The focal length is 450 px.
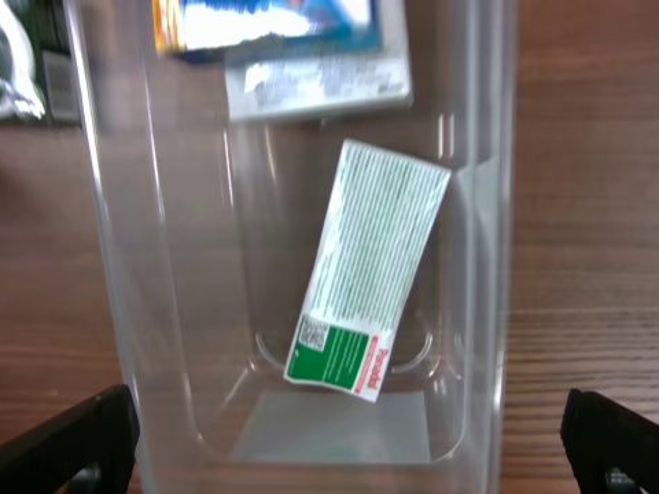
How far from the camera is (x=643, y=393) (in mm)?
232

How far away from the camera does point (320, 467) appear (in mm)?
272

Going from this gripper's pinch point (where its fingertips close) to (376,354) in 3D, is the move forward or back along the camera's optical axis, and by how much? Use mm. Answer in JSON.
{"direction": "forward", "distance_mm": 115}

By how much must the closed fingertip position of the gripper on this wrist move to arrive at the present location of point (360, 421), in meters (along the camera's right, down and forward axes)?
(0.012, 0.069, 0.167)

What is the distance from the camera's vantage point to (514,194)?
22.4 cm

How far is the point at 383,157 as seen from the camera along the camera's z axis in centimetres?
19.8

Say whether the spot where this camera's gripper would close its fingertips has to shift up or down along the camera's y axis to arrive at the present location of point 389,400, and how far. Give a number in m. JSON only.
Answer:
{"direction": "down", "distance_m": 0.054}

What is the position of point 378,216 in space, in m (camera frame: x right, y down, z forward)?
(0.022, -0.014, 0.201)

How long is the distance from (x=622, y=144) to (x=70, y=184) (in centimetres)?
29.7

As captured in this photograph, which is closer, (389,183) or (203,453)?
(389,183)

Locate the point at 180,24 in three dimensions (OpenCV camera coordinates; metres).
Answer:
(-0.053, -0.080, 0.162)

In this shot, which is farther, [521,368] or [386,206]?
[521,368]

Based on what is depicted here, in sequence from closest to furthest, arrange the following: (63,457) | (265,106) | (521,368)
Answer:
(63,457), (265,106), (521,368)

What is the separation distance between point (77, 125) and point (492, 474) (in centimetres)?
30.9

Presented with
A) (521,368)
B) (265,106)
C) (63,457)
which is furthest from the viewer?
(521,368)

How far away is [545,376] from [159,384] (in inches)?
8.90

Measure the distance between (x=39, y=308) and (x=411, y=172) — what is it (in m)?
0.238

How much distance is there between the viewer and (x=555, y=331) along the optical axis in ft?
0.767

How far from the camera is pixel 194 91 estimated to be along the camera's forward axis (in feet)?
0.788

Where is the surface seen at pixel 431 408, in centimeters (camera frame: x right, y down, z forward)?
(5.9, 9.3, 25.3)

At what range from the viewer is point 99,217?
26.3cm

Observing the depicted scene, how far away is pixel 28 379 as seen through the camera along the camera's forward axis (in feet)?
0.955

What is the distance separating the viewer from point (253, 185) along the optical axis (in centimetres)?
24.5

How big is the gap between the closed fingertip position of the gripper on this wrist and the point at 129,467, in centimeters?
5.0

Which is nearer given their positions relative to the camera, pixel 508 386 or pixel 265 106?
pixel 265 106

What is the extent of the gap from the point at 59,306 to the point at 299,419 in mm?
159

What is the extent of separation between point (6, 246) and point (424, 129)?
25.2 centimetres
